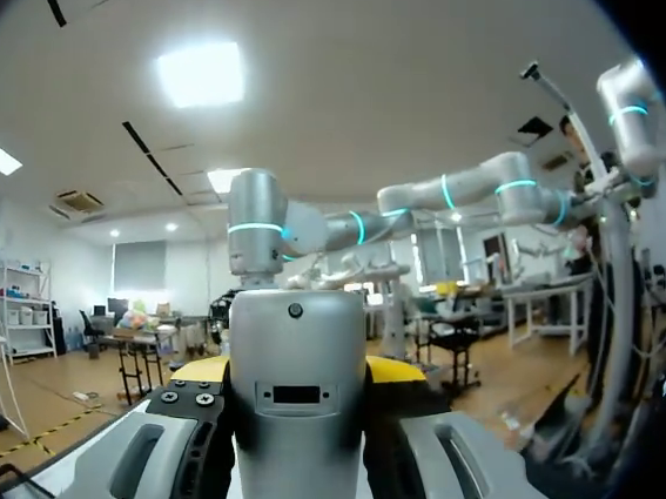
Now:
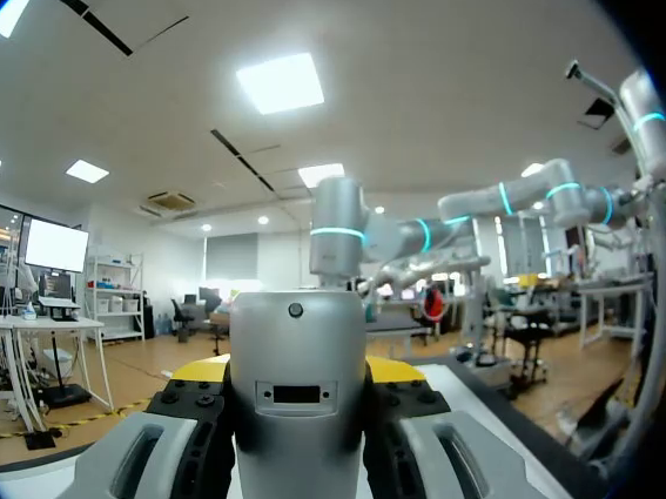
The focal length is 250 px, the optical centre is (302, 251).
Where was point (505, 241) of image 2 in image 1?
[421, 251]
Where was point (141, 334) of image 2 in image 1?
[53, 349]
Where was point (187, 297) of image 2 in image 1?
[96, 309]
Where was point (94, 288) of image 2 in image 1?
[4, 296]
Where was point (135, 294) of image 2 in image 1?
[44, 304]
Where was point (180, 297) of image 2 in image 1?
[89, 309]
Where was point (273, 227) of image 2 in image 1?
[180, 234]
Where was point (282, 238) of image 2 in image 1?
[190, 247]
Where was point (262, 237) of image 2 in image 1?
[170, 245]
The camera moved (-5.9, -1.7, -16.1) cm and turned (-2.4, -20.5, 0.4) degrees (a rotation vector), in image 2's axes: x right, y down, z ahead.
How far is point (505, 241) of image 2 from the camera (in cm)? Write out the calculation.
Match in image 1: (421, 251)
Lens distortion: too large to triangulate
Estimated depth ≈ 391.5 cm
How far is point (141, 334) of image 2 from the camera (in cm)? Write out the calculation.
Match in image 1: (53, 349)
Lens distortion: too large to triangulate
Estimated depth ≈ 391.5 cm
